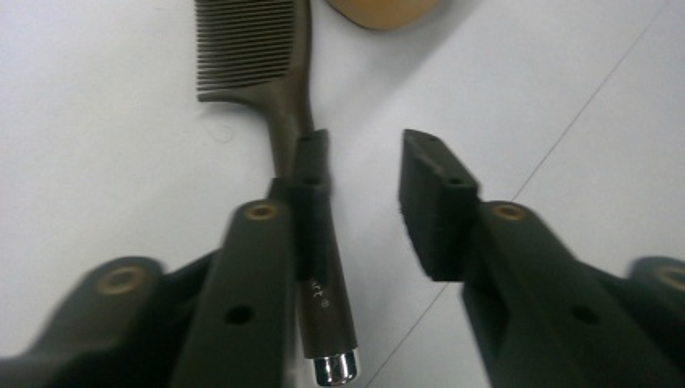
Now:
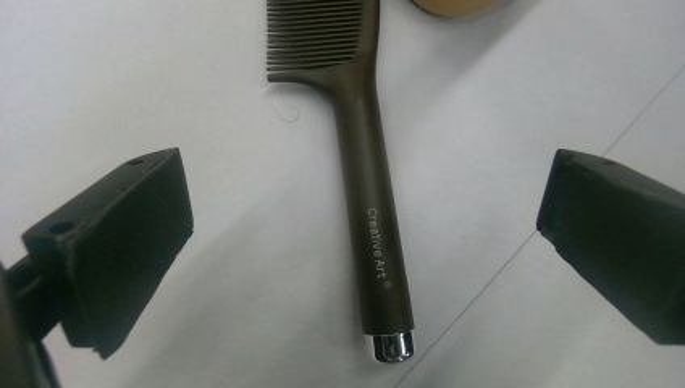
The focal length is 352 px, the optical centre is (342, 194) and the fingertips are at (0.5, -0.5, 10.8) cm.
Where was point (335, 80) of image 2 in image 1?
[267, 97]
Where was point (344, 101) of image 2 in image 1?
[277, 117]
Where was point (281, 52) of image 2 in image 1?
[212, 71]
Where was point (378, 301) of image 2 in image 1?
[317, 322]
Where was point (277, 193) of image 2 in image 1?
[213, 216]
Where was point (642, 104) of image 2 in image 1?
[580, 105]
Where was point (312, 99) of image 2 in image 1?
[246, 118]
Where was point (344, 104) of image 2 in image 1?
[277, 121]
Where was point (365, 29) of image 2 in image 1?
[297, 46]
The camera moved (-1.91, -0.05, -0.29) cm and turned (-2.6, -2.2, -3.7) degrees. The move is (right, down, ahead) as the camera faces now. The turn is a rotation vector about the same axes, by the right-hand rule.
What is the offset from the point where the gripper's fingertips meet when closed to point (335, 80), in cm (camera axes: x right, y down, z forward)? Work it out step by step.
Match in image 1: (267, 97)
Lens distortion: small
Corrected for the turn = (267, 97) rotated by (2.6, 2.2, 3.7) degrees = (287, 76)
Shift in x = 287 - 335 = -48 px
Pixels from centre = 287 - 342 = -55 px
Depth = (focal length * move right - pixels from centre * move ahead) / shift = (352 * (-1.91) - (-55) * (-0.29)) / (-48) = (-672.32 - 15.95) / (-48) = -688.27 / (-48) = 14.3 cm
Right of the camera = (x - centre x) * depth / focal length = (335 - 342) * 14.3 / 352 = -0.3 cm
Down from the camera = (y - centre y) * depth / focal length = (80 - 194) * 14.3 / 352 = -4.6 cm
Offset = (right, down, depth) - fingertips = (-0.3, -4.6, 14.3) - (0.5, -0.5, 10.8) = (-0.8, -4.1, 3.5) cm
Between the fingers? no
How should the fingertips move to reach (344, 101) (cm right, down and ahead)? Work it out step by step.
Match in image 1: (277, 117)
Lens distortion: small
Corrected for the turn = (277, 117) rotated by (2.6, 2.2, 3.7) degrees = (296, 97)
Shift in x = 296 - 344 = -48 px
Pixels from centre = 296 - 342 = -46 px
Depth = (focal length * move right - pixels from centre * move ahead) / shift = (352 * (-1.91) - (-46) * (-0.29)) / (-48) = (-672.32 - 13.34) / (-48) = -685.66 / (-48) = 14.3 cm
Right of the camera = (x - centre x) * depth / focal length = (344 - 342) * 14.3 / 352 = 0.1 cm
Down from the camera = (y - centre y) * depth / focal length = (101 - 194) * 14.3 / 352 = -3.8 cm
Offset = (right, down, depth) - fingertips = (0.1, -3.8, 14.3) - (0.5, -0.5, 10.8) = (-0.4, -3.3, 3.5) cm
Between the fingers? no
